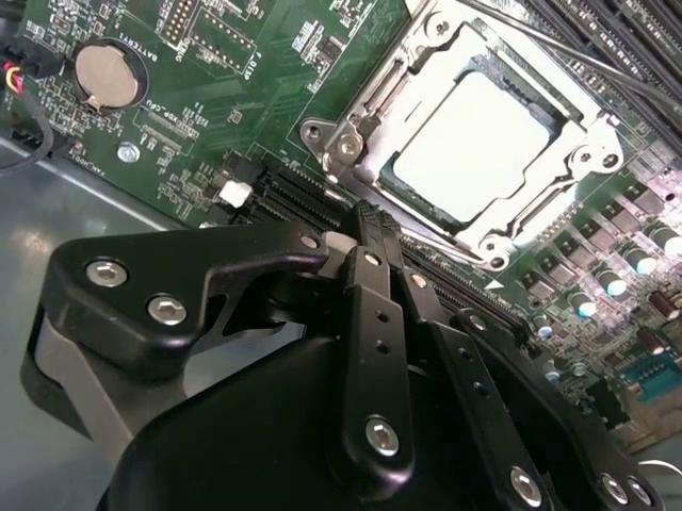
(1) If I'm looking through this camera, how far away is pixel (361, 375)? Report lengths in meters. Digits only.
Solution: 0.072
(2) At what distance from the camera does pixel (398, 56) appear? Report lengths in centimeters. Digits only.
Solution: 13.2
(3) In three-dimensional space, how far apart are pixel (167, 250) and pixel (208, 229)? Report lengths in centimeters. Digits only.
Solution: 1.4
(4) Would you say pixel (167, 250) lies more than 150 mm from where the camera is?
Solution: No.
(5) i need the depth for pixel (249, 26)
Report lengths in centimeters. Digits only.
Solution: 13.3
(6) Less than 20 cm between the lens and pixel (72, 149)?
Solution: Yes.
